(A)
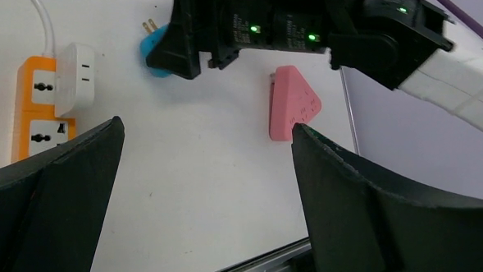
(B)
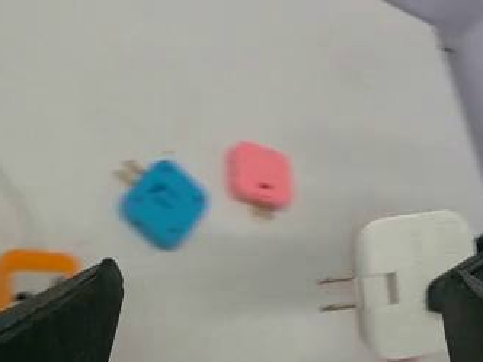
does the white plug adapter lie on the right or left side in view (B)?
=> right
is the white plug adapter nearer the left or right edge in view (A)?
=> left
